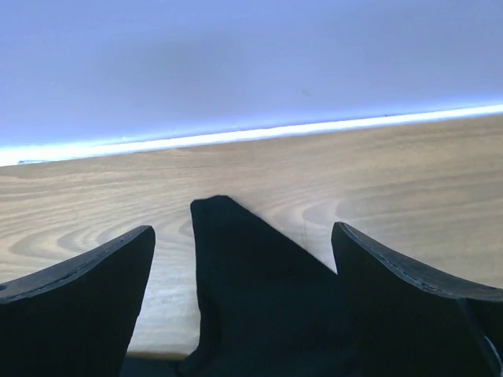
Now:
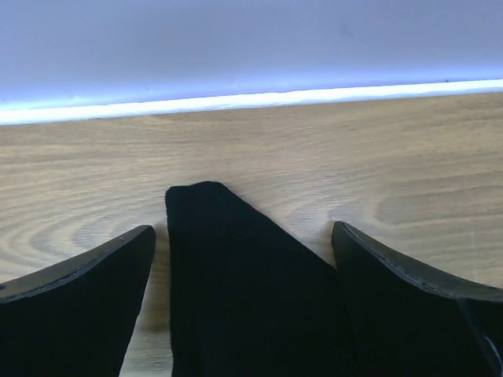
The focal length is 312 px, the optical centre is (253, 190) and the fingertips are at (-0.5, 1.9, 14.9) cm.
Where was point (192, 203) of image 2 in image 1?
[208, 210]
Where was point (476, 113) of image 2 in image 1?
[405, 138]
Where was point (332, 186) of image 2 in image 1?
[304, 194]
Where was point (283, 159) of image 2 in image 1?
[270, 176]
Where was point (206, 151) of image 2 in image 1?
[216, 173]
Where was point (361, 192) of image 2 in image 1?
[325, 197]
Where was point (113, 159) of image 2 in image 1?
[151, 180]
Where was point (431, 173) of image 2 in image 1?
[374, 182]
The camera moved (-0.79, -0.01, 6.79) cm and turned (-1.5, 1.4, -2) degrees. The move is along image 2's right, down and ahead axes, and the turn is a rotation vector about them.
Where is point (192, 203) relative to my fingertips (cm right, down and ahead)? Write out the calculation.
Same point in image 1: (208, 210)
Lens distortion: small
With the camera's turn undone = (208, 210) rotated by (1.5, -1.4, 2) degrees = (200, 200)
Parallax in x = 200 − 192 = 8 px, too small to triangulate
Depth by eye ≈ 15.5 cm
Right of the camera = (x − centre x) × depth ÷ focal length = (192 − 253) × 15.5 ÷ 312 = -3.0 cm
Down from the camera = (y − centre y) × depth ÷ focal length = (203 − 190) × 15.5 ÷ 312 = 0.6 cm
From the fingertips = (right, down, depth) − fingertips = (-3.0, 0.6, 15.5) − (-0.5, 1.9, 14.9) = (-2.5, -1.3, 0.6) cm
Between the fingers? maybe
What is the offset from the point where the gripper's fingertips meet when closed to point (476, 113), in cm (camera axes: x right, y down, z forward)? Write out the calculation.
Same point in image 1: (405, 138)
Lens distortion: small
With the camera's turn undone = (405, 138) rotated by (1.5, -1.4, 2) degrees = (398, 135)
Parallax in x = 398 − 476 = -78 px
Pixels from centre = 398 − 253 = 145 px
Depth = (focal length × move right − pixels from centre × move ahead) ÷ parallax = (312 × (-0.79) − 145 × 6.79) ÷ (-78) = (-246.48 − 984.55) ÷ (-78) = -1231.03 ÷ (-78) = 15.8 cm
Right of the camera ≈ 11.5 cm
Down from the camera ≈ -4.0 cm
From the fingertips = (right, down, depth) − fingertips = (11.5, -4.0, 15.8) − (-0.5, 1.9, 14.9) = (12.0, -5.9, 0.9) cm
Between the fingers? no
